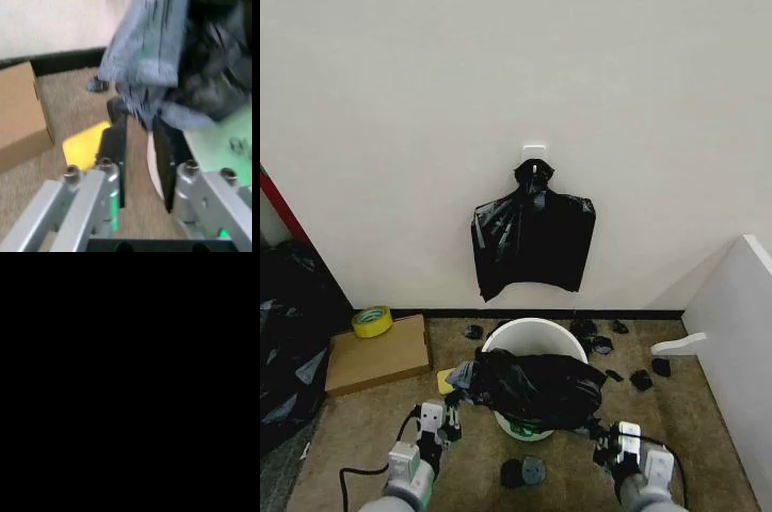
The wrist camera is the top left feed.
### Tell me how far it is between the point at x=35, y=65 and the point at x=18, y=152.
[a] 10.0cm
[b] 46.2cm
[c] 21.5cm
c

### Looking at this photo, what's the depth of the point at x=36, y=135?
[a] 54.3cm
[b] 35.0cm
b

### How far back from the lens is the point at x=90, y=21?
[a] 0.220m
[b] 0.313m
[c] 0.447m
c

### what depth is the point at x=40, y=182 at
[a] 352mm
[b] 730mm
a

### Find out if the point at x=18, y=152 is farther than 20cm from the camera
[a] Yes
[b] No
a

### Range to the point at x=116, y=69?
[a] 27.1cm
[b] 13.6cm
b

